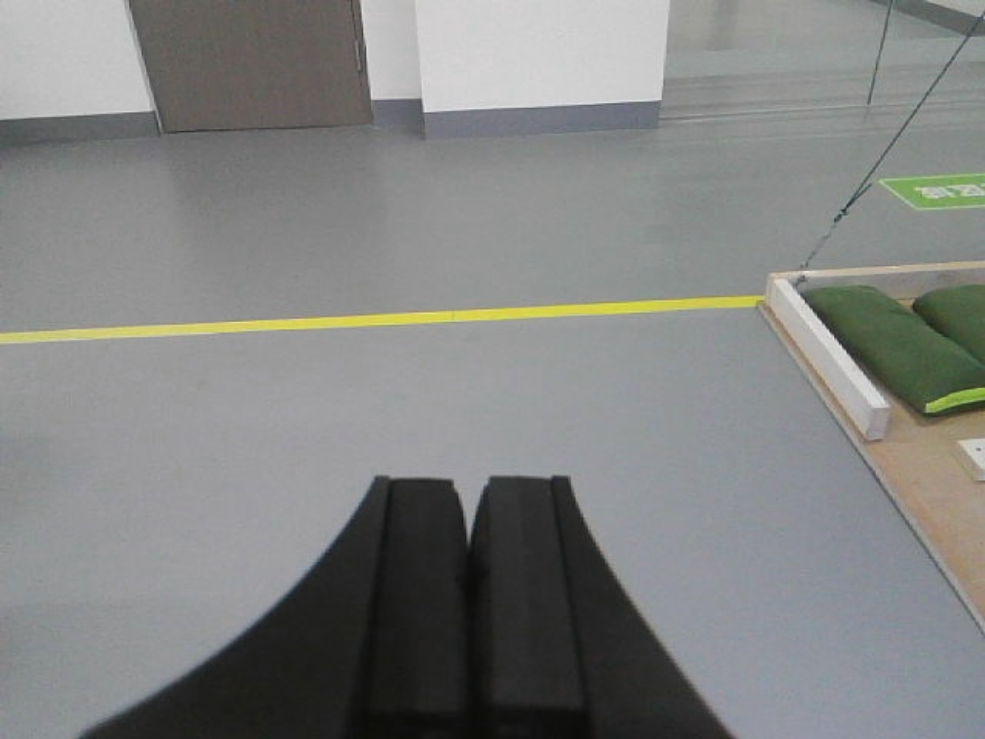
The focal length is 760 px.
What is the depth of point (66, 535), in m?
1.339
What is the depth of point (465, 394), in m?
1.630
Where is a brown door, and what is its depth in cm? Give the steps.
Location: (254, 60)
Opposite edges: (146, 67), (366, 59)
Span in pixels = √((366 - 146)² + (67 - 59)²) = 220 px
Real span ≈ 91.7 cm
Depth = focal length · real span / span in pixels = 760 · 91.7 / 220 = 316.8 cm
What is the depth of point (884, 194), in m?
2.446
